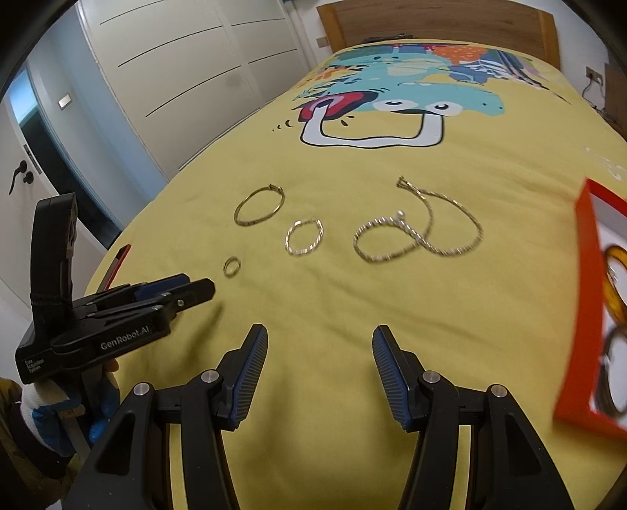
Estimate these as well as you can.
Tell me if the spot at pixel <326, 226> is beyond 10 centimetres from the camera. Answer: Yes.
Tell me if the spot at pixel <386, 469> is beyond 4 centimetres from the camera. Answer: Yes.
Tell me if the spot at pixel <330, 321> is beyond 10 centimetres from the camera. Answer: Yes.
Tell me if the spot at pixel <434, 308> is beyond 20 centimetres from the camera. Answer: No.
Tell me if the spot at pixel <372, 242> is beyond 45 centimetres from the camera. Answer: No.
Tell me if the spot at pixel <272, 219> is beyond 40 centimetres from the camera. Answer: No.
